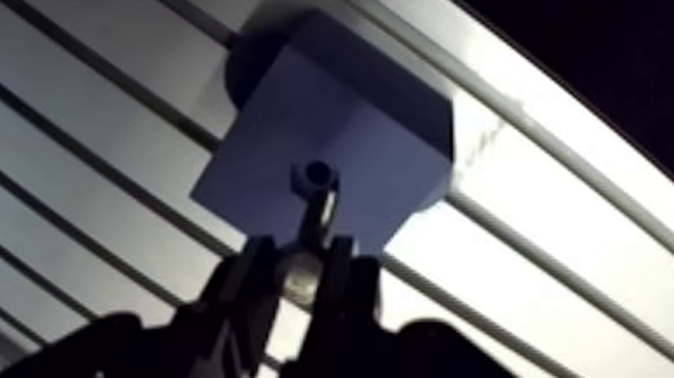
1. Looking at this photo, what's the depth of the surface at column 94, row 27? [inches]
I'd estimate 12.2 in.
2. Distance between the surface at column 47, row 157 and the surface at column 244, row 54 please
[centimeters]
~13.7 cm
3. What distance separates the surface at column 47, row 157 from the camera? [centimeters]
About 34.6 cm from the camera.
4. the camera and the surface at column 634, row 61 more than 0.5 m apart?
Yep
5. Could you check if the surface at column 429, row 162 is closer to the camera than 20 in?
Yep
